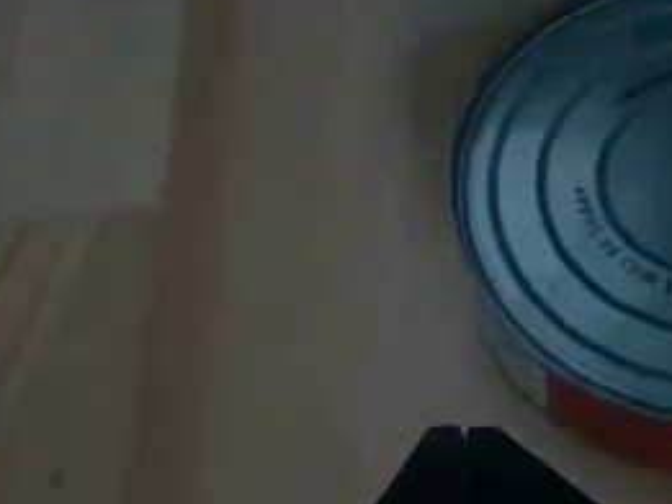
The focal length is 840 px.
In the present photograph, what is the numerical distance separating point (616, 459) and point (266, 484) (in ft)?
0.21

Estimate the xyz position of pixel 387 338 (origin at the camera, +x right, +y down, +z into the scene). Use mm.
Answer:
(10, 17, 165)

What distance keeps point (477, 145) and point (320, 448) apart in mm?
64

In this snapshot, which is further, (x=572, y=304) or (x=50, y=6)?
(x=50, y=6)

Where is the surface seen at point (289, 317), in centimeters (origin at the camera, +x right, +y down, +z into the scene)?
(-0.9, 1.4, 17.2)

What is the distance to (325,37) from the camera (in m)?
0.20

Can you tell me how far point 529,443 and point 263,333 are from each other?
2.28 inches

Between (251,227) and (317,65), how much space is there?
1.72 inches

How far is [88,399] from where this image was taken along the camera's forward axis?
175 millimetres

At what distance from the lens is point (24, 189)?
0.667 feet

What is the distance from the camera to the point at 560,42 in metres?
0.14

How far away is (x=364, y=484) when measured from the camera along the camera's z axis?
6.03 inches

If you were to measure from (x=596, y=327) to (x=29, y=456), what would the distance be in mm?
117

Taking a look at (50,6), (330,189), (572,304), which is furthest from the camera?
(50,6)

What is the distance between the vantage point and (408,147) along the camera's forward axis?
0.18 metres

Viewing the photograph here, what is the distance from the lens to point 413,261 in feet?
0.56

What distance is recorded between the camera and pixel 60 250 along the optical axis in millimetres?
193

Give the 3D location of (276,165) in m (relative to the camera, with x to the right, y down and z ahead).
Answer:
(-0.013, -0.019, 0.190)

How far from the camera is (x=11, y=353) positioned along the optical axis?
0.604 feet

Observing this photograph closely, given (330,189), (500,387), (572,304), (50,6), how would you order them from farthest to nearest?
(50,6) > (330,189) > (500,387) > (572,304)

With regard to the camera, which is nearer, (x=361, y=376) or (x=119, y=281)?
(x=361, y=376)

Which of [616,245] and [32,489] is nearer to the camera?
[616,245]
